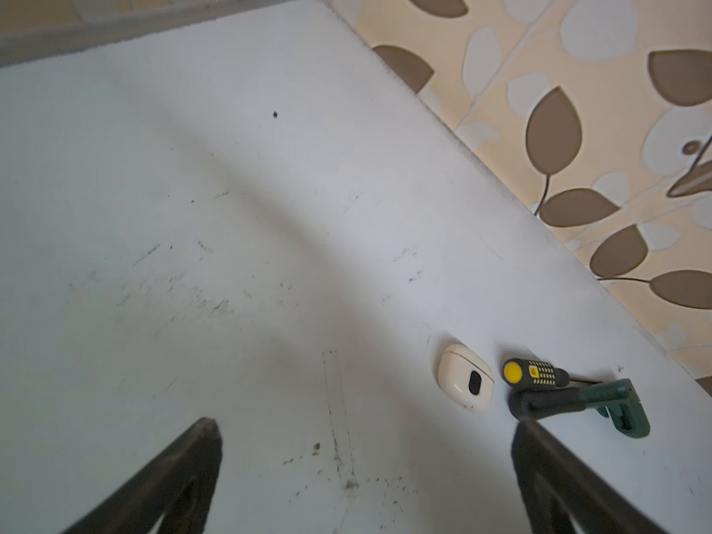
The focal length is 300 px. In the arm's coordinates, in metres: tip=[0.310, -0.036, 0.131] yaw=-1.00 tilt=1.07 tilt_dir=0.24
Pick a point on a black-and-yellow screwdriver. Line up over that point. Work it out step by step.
Black-and-yellow screwdriver: pixel (524, 373)
Where the gripper would land: (265, 445)
Offset right in the picture ≈ 0.223 m
Offset up in the picture ≈ 0.054 m
Picture right, in the arm's axes = (cos(yaw), sin(yaw)) = (cos(-1.00), sin(-1.00)) = (0.540, -0.841)
Picture up, in the arm's axes = (-sin(yaw), cos(yaw)) = (0.841, 0.540)
Move = offset right * picture right + offset up * picture up = 0.223 * (0.540, -0.841) + 0.054 * (0.841, 0.540) = (0.166, -0.158) m
Goal = tip + move = (0.310, -0.036) + (0.166, -0.158) = (0.476, -0.194) m
Distance to move = sqrt(0.166^2 + (-0.158)^2) = 0.229 m
Lined up to begin with (within 0.02 m)? 0.229 >= 0.02, so no
